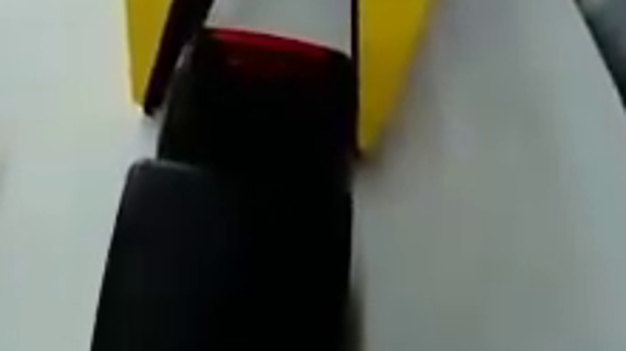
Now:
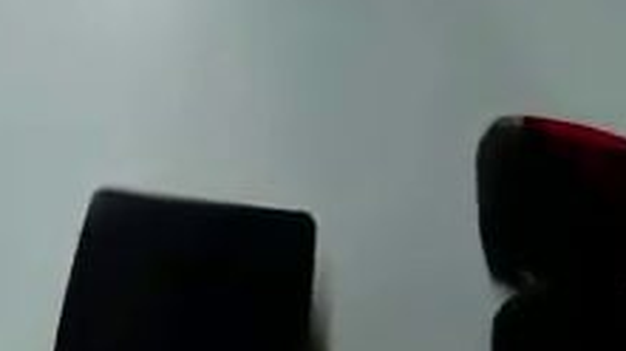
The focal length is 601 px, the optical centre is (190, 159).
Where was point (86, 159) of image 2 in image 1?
out of view
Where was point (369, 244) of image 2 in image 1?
[57, 158]
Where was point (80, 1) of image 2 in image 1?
out of view
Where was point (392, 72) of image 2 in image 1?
hidden
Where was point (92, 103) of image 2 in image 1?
out of view
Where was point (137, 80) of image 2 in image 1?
out of view
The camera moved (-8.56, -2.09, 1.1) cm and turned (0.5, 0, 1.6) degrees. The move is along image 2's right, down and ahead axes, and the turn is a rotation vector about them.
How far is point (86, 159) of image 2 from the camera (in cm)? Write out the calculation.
In image 1: out of view, so can't triangulate
Depth by eye ~ 17.2 cm
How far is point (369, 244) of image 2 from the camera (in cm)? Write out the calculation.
In image 1: (57, 158)
Lens distortion: too large to triangulate
Depth by eye ~ 15.5 cm
